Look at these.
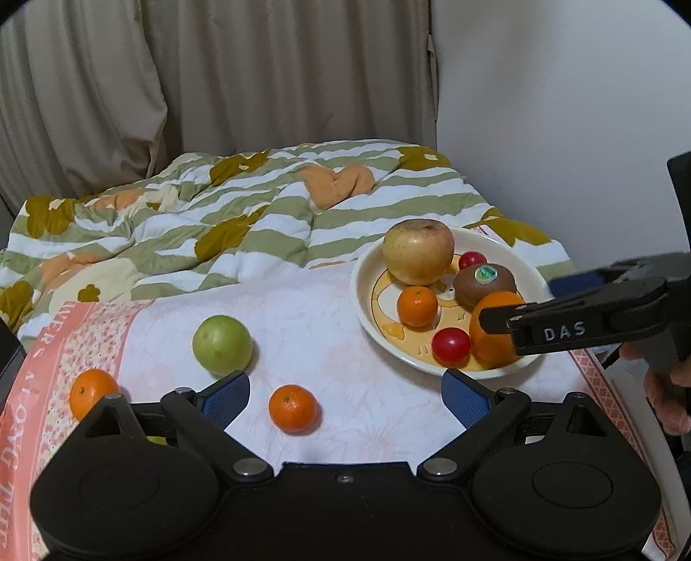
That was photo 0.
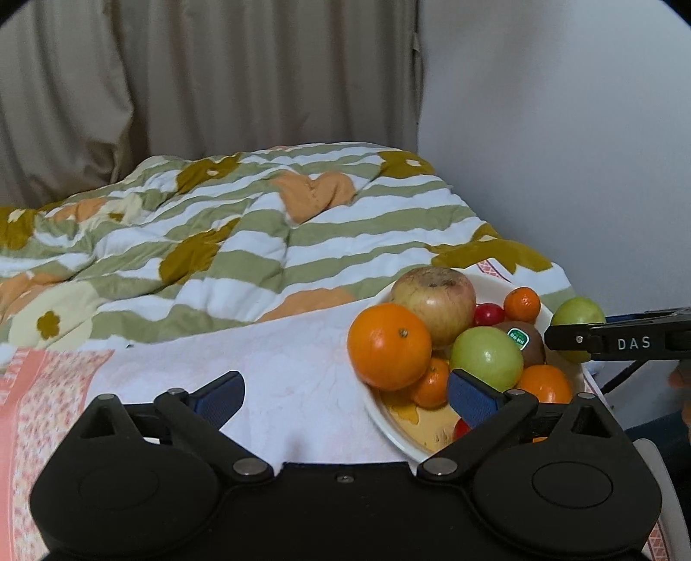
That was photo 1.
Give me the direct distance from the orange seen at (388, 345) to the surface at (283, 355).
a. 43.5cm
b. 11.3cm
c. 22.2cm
b
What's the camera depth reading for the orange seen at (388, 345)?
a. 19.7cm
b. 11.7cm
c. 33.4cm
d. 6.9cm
a
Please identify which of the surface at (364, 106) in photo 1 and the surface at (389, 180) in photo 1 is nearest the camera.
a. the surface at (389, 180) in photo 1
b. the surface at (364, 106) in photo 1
a
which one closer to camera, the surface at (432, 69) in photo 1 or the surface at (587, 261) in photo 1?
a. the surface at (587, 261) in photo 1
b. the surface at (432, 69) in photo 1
a
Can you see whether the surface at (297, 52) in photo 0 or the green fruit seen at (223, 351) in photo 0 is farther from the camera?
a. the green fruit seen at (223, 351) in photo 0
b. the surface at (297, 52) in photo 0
b
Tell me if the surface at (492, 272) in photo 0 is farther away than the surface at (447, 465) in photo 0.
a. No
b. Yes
b
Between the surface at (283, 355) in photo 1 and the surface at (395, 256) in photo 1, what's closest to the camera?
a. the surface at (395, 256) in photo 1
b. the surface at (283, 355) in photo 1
b
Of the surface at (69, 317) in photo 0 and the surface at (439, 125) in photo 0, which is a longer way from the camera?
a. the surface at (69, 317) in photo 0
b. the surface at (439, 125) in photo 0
b
